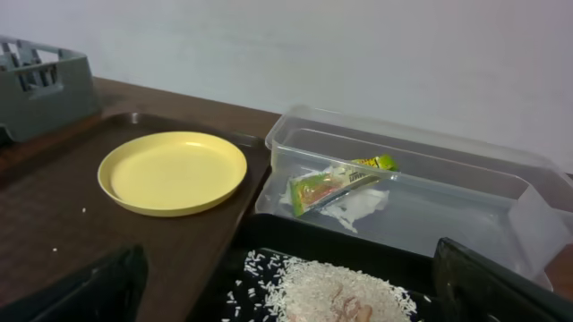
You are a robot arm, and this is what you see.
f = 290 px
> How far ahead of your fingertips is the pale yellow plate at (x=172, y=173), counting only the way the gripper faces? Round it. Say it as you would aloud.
Twenty-eight centimetres
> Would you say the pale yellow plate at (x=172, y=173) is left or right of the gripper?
Left
